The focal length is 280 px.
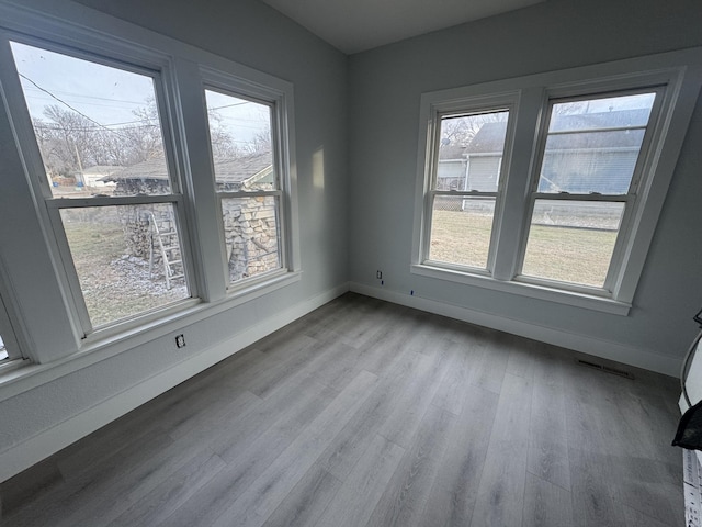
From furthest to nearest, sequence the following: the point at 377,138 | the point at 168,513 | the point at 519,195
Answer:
1. the point at 377,138
2. the point at 519,195
3. the point at 168,513

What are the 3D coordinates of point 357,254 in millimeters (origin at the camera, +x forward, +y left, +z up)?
(3625, -79, 122)

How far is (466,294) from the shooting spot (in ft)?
9.59

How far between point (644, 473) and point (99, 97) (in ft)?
11.6

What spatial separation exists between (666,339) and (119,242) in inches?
154

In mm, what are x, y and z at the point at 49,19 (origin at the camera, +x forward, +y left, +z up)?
(1300, 1410, 1143)

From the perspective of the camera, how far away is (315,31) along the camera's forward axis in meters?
2.58

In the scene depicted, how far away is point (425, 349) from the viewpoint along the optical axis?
249cm

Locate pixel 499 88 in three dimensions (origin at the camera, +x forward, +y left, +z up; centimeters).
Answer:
(235, -126, 148)

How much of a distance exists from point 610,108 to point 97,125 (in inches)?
136

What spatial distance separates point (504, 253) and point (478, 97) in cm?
142

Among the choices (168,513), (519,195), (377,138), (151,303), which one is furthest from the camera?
(377,138)

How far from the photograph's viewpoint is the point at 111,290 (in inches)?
67.1

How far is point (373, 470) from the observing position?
1433 millimetres

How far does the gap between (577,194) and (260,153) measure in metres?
2.69

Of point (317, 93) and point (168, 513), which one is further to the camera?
point (317, 93)

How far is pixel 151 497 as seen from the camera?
1.31 metres

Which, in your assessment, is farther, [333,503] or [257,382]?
[257,382]

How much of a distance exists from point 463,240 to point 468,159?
800 mm

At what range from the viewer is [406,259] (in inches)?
127

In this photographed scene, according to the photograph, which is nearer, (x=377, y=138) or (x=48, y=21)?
(x=48, y=21)

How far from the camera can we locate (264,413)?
179 centimetres

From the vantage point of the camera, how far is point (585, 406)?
1856mm
